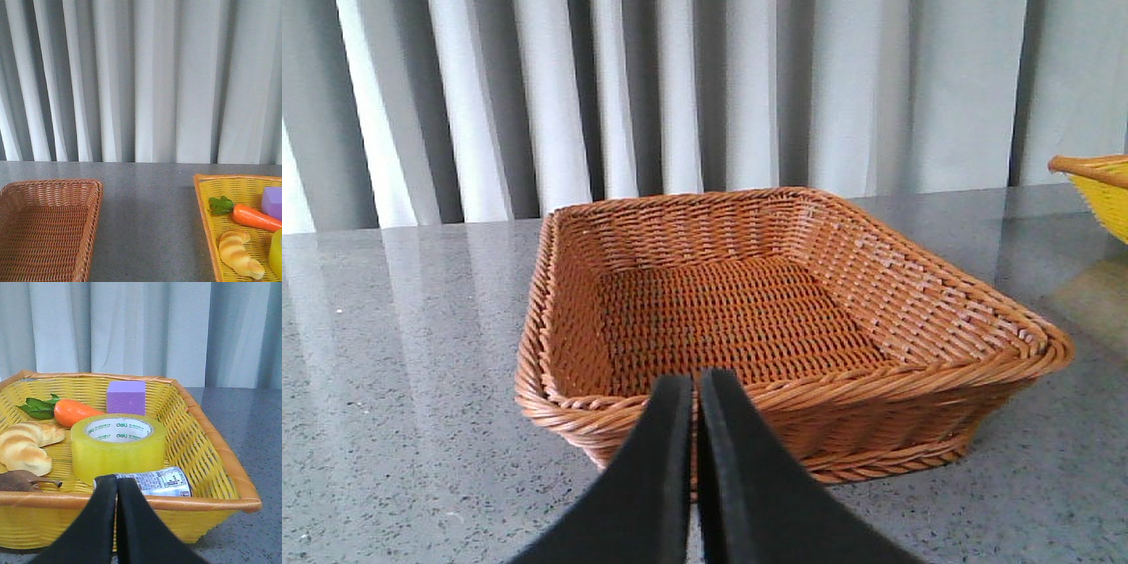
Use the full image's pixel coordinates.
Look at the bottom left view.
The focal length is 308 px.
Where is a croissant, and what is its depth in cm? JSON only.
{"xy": [27, 447], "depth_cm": 34.9}
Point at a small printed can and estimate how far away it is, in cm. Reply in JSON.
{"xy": [159, 481], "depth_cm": 26.2}
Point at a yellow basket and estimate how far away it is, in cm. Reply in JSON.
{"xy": [212, 451], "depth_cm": 29.7}
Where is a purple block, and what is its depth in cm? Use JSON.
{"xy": [126, 397], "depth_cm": 46.6}
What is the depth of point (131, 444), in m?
0.319
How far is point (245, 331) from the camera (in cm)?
68.6
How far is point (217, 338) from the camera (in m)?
0.724
